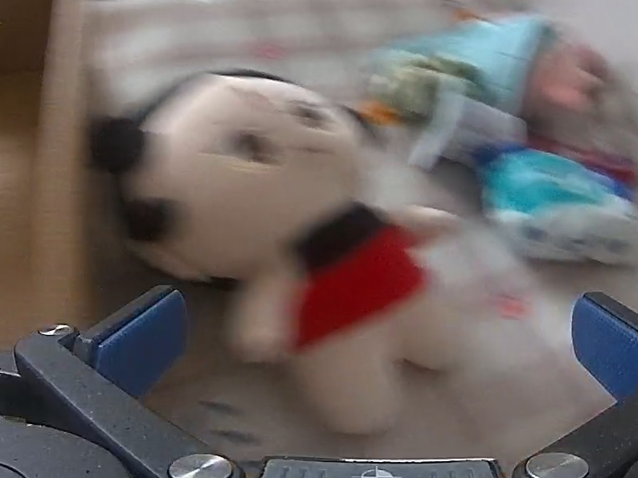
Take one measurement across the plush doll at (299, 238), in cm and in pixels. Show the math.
Actual span ~ 20.1 cm
Endpoints: (160, 98), (427, 367)
Span in the image = sqrt((427 - 160)**2 + (367 - 98)**2) = 379 px
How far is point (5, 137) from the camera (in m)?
0.383
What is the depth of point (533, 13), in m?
0.705
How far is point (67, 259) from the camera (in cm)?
20.6
